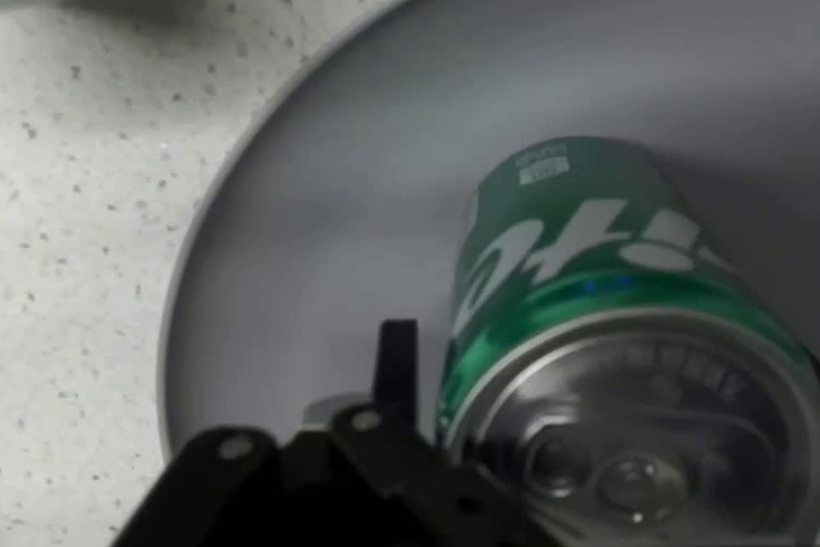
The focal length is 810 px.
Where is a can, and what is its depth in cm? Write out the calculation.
Pixel: (635, 403)
Edge pixels: (450, 343), (800, 343)
Size in the image = 800 − 450 = 350 px
Actual size ≈ 5.4 cm
Depth = focal length × actual size / size in the image = 810 × 5.4 / 350 = 12.5 cm
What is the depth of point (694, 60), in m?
0.191
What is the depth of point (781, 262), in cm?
21.2
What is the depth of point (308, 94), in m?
0.188
